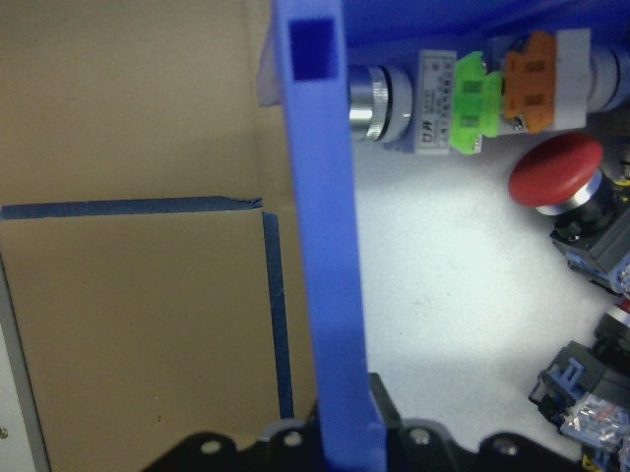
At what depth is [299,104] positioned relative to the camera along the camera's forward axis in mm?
83

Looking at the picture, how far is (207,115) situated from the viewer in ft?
0.942

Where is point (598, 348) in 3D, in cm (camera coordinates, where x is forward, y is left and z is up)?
(29.8, -18.4, -7.5)

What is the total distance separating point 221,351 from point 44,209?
155mm

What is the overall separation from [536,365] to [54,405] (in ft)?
1.156

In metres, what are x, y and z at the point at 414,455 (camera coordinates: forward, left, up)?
(0.106, -0.022, -0.052)

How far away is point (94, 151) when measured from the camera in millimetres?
296

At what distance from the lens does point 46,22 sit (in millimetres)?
276

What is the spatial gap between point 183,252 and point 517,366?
24.2cm

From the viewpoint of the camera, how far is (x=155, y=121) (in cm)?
29.0

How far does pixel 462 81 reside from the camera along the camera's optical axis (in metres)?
0.219

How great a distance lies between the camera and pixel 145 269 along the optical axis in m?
0.313

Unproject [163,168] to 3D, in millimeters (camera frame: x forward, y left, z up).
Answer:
(297, 101, 44)

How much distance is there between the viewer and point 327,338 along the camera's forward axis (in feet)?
0.320

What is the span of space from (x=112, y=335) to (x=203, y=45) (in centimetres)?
20.9

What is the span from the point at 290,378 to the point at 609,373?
0.205 metres

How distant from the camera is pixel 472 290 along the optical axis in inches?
11.91

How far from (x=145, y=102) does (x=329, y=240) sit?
0.241m
